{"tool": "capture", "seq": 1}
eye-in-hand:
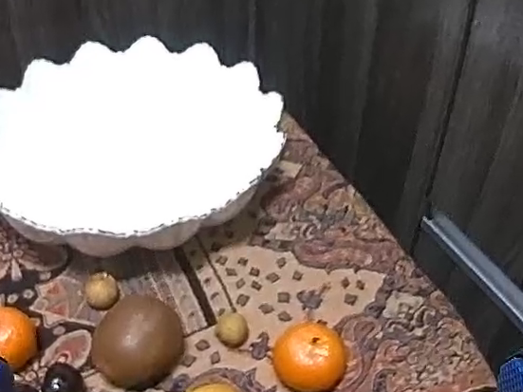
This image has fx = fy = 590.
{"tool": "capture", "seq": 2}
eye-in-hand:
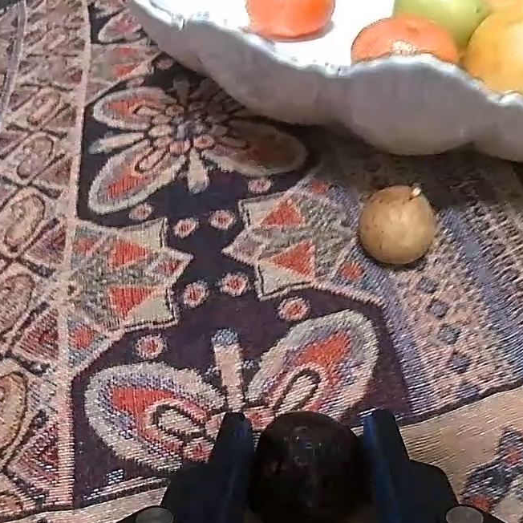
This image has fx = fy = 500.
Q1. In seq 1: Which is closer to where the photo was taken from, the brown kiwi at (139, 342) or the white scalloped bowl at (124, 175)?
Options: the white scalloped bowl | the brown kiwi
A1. the brown kiwi

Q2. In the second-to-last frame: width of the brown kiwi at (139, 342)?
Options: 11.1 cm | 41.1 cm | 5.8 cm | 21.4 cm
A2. 5.8 cm

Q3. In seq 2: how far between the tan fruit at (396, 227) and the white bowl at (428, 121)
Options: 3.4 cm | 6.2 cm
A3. 3.4 cm

